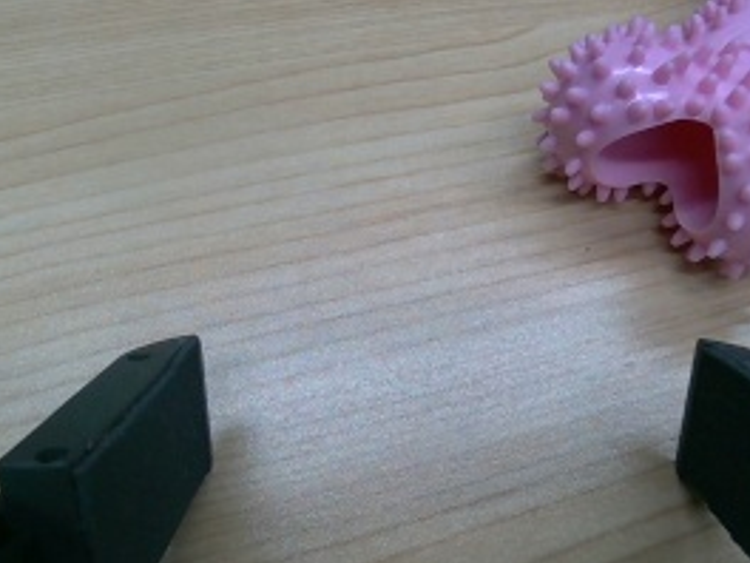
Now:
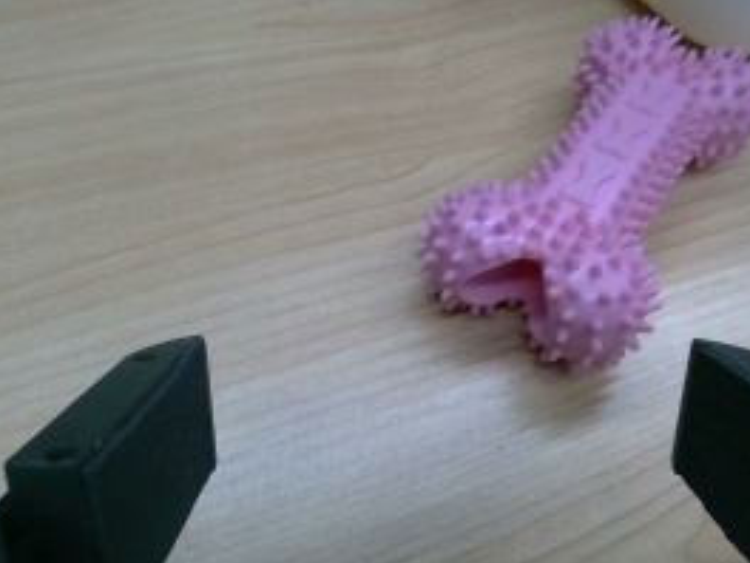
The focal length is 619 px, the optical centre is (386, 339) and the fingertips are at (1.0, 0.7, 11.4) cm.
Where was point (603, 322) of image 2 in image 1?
out of view
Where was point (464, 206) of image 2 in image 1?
[612, 46]
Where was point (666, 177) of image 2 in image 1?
out of view
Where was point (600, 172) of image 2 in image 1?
out of view
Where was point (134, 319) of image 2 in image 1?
[172, 180]
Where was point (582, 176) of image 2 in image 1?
out of view
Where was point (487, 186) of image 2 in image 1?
[640, 25]
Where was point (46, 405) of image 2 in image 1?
[61, 271]
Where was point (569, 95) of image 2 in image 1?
out of view
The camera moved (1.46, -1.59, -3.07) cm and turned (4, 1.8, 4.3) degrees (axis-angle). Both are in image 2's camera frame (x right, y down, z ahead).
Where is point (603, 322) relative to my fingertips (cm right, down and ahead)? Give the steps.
Same point in image 1: out of view, so can't triangulate
Depth by eye: about 13.1 cm
Right of the camera = (x - centre x) * depth / focal length = (603 - 386) * 13.1 / 619 = 4.6 cm
Down from the camera = (y - centre y) * depth / focal length = (322 - 339) * 13.1 / 619 = -0.4 cm
Offset = (right, down, depth) - fingertips = (4.6, -0.4, 13.1) - (1.0, 0.7, 11.4) = (3.6, -1.1, 1.7) cm
Between the fingers? no
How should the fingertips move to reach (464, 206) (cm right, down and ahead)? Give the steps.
Same point in image 1: (612, 46)
Lens distortion: small
Without the rotation = (612, 46) rotated by (-4, -1.8, -4.3) degrees = (564, 85)
Parallax in y = 85 - 206 = -121 px
Pixels from centre = 85 - 339 = -254 px
Depth = (focal length * move down - pixels from centre * move ahead) / parallax = (619 * (-1.59) - (-254) * (-3.07)) / (-121) = (-984.21 - 779.78) / (-121) = -1763.99 / (-121) = 14.6 cm
Right of the camera = (x - centre x) * depth / focal length = (464 - 386) * 14.6 / 619 = 1.8 cm
Down from the camera = (y - centre y) * depth / focal length = (206 - 339) * 14.6 / 619 = -3.1 cm
Offset = (right, down, depth) - fingertips = (1.8, -3.1, 14.6) - (1.0, 0.7, 11.4) = (0.8, -3.8, 3.2) cm
Between the fingers? no
